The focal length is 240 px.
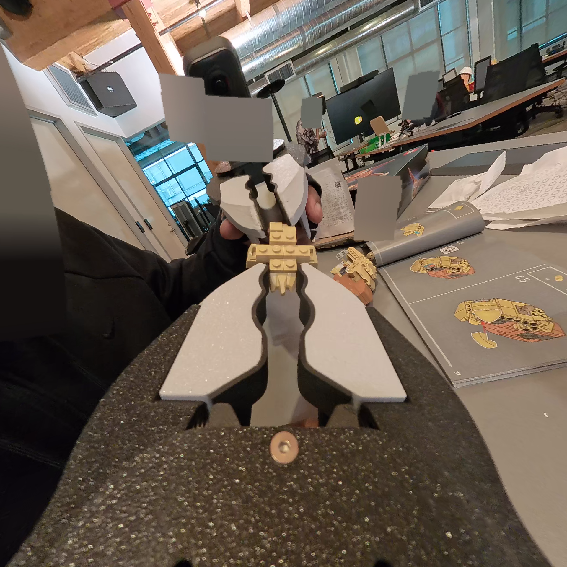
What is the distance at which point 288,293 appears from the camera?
386 mm

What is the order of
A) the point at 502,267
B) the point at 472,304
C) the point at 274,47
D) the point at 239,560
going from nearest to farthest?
1. the point at 239,560
2. the point at 472,304
3. the point at 502,267
4. the point at 274,47

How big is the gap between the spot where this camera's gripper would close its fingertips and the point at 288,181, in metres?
0.065

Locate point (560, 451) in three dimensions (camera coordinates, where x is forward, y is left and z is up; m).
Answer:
(0.115, -0.134, -0.082)

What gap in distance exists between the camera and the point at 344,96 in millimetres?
4654

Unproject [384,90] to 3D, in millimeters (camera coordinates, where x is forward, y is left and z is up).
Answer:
(4457, -1884, 3610)

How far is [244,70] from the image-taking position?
4.223 meters

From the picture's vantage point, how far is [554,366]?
0.145m

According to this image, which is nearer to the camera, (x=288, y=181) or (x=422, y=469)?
(x=422, y=469)

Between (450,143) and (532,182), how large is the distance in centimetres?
256.2

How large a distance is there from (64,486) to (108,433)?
0.033 ft

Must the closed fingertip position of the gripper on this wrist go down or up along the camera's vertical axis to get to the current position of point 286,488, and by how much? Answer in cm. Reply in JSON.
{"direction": "down", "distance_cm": 4.7}

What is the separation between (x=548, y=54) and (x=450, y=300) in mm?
5528

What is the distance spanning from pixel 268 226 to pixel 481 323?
183 mm

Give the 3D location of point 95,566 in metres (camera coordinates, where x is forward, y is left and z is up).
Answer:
(0.036, 0.028, -0.043)

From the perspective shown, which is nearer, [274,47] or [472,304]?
[472,304]

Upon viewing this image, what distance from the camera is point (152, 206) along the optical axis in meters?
3.686

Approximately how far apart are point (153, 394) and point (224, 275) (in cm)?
30.8

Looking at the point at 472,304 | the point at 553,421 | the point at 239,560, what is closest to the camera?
the point at 239,560

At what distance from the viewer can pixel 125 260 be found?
1.071 ft

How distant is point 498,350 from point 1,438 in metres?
0.329

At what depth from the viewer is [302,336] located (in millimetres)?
82

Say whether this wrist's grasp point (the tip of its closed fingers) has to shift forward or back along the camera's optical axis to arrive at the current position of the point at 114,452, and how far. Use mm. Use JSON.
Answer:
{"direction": "back", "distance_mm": 92}

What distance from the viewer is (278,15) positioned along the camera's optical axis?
3.552m

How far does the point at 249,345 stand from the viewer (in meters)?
0.078

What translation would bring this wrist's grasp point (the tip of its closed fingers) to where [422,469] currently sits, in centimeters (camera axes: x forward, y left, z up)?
(-9.7, -2.8, -4.6)
